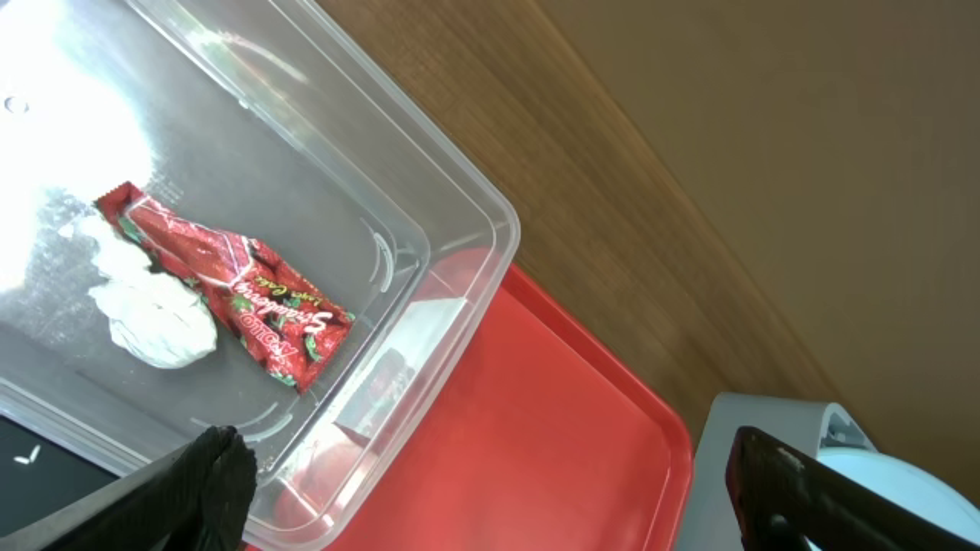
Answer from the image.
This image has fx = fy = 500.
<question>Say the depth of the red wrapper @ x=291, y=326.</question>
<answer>0.275 m</answer>
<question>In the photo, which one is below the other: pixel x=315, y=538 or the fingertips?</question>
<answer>pixel x=315, y=538</answer>
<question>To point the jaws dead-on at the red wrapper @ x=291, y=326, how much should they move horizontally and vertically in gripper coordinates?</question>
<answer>0.110 m to the left, 0.073 m down</answer>
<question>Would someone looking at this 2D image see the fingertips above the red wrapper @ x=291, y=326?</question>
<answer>no</answer>
